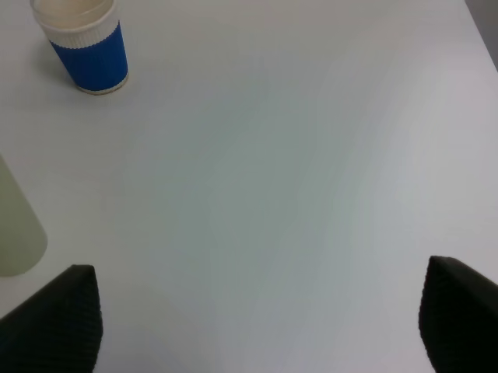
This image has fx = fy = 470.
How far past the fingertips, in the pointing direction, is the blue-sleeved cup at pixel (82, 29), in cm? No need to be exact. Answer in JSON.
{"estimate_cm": 33}
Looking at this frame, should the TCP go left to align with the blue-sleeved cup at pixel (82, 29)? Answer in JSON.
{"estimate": true}
